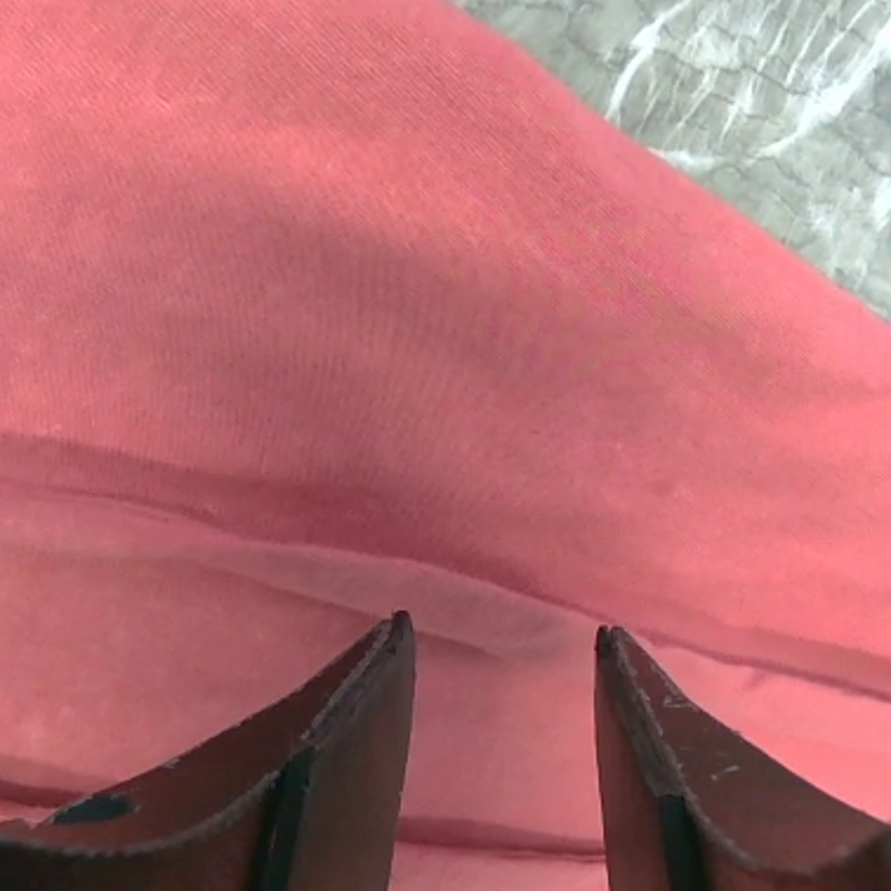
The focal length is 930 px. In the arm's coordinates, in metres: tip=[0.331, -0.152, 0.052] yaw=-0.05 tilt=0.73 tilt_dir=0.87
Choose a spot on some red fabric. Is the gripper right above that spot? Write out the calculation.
Red fabric: pixel (241, 317)
Where the gripper would land: (419, 570)
Error right in the picture ≈ -0.029 m
Error up in the picture ≈ 0.050 m
Picture right, in the arm's axes = (cos(yaw), sin(yaw)) = (cos(-0.05), sin(-0.05)) = (0.999, -0.050)
Picture up, in the arm's axes = (-sin(yaw), cos(yaw)) = (0.050, 0.999)
Move = error right × picture right + error up × picture up = -0.029 × (0.999, -0.050) + 0.050 × (0.050, 0.999) = (-0.026, 0.051) m
New position = tip + move = (0.331, -0.152) + (-0.026, 0.051) = (0.305, -0.101) m
Length of the move = √((-0.026)² + 0.051²) = 0.057 m
Lined up (within 0.02 m)? 0.057 ≥ 0.02, so no
